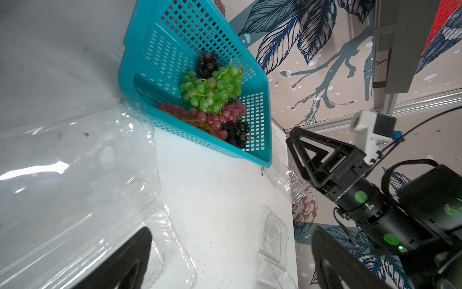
### What's the move from fingertips to the teal basket at pixel (x=175, y=29), per gripper axis?
1) left 4.4 inches, down 5.1 inches, forward 13.2 inches 2) right 4.4 inches, up 5.1 inches, forward 13.2 inches 3) left 4.4 inches, up 5.1 inches, forward 13.2 inches 4) right 4.4 inches, down 5.1 inches, forward 13.2 inches
3) left 4.4 inches, up 5.1 inches, forward 13.2 inches

